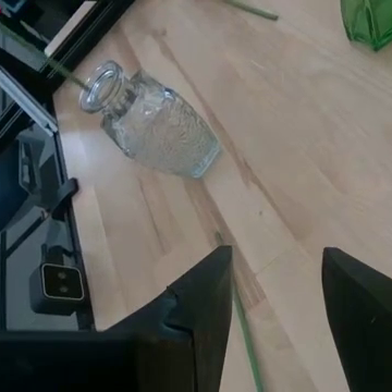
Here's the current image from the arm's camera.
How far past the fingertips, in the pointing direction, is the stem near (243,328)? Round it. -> 5 inches forward.
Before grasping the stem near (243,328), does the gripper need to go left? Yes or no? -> yes
